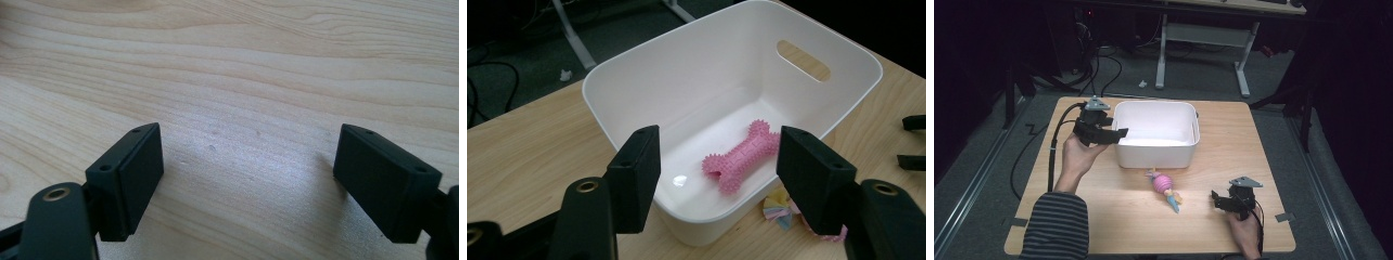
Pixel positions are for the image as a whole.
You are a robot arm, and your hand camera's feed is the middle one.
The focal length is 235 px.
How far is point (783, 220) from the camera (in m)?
0.285
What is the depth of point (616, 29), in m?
1.605
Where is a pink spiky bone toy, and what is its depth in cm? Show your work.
Position in the image: (743, 156)
Edges: (714, 181), (769, 128)
Apparent size = sqrt((769 - 714)^2 + (181 - 128)^2) = 76 px
Actual size: about 10.3 cm
Depth = focal length * actual size / apparent size = 235 * 10.3 / 76 = 31.8 cm
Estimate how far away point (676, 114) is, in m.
0.353
